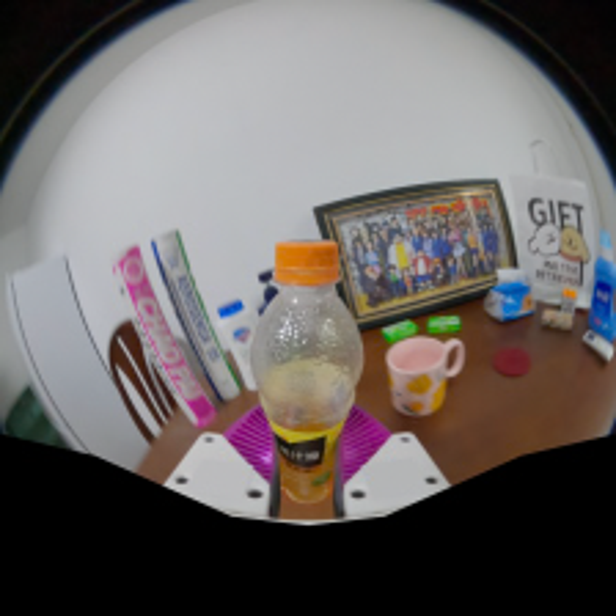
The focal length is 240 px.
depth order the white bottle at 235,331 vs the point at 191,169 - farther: the point at 191,169
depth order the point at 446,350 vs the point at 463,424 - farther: the point at 446,350
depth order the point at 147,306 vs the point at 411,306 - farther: the point at 411,306
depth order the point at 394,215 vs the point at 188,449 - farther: the point at 394,215
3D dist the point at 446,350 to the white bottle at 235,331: 40.4 cm
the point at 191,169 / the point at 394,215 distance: 65.0 cm
